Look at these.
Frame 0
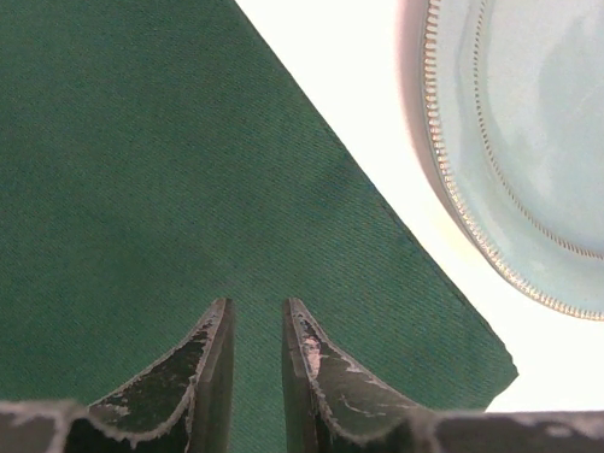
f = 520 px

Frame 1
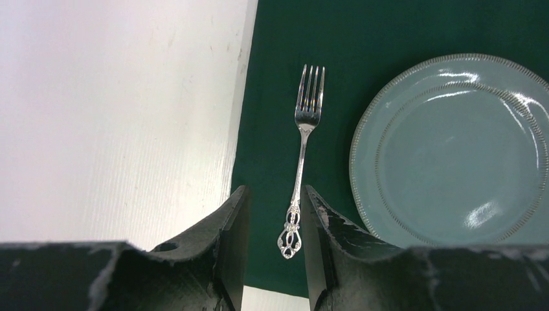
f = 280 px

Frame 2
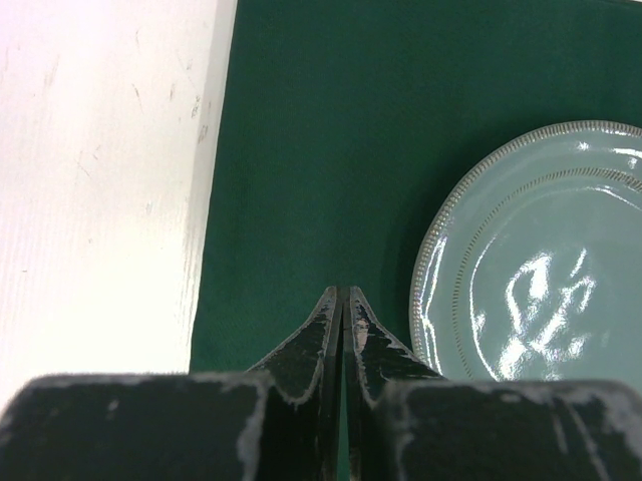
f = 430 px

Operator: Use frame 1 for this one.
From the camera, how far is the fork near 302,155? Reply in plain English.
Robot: Along the camera's viewing axis, the fork near 302,155 is 300 millimeters out.
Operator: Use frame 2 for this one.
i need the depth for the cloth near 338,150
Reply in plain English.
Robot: Seen from the camera, the cloth near 338,150 lies at a depth of 251 millimeters.
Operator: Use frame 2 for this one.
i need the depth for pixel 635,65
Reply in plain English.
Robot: The camera depth at pixel 635,65 is 260 millimeters.
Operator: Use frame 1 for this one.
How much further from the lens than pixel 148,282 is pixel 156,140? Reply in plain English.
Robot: The depth of pixel 156,140 exceeds that of pixel 148,282 by 276 millimeters.
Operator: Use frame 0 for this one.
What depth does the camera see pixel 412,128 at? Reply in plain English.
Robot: The camera depth at pixel 412,128 is 209 millimeters.
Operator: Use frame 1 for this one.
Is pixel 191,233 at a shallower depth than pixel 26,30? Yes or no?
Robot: yes
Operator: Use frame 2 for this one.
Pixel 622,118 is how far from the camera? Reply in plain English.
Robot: The camera sees pixel 622,118 at a depth of 260 millimeters.
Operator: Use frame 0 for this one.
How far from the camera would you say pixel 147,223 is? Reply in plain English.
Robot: From the look of it, pixel 147,223 is 175 millimeters from the camera.
